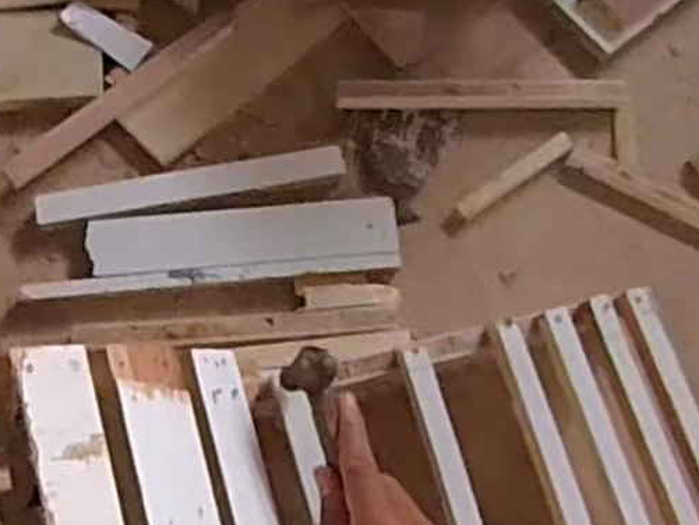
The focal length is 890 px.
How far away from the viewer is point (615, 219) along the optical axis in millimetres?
778

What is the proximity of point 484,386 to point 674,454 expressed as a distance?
0.460ft

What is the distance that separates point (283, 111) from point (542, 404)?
31.9 cm

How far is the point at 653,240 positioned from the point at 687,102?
14.9 centimetres

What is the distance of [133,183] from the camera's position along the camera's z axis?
2.250 ft

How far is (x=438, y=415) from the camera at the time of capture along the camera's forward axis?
617 mm

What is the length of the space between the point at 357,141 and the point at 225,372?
0.278m

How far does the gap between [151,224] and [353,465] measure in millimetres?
268

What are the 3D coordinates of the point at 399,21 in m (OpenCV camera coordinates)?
(0.043, -0.216, 0.804)

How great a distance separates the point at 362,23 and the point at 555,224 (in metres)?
0.245

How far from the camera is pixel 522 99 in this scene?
78.4cm

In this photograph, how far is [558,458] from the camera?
2.029 feet

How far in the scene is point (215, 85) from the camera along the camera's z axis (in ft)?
2.453

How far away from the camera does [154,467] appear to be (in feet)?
1.523

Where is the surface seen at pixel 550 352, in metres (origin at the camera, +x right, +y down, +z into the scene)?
(0.140, 0.063, 0.657)

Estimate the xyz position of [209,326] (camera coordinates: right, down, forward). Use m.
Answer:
(-0.109, 0.049, 0.678)

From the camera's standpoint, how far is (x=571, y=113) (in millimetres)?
791

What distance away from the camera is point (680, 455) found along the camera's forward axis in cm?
64.1
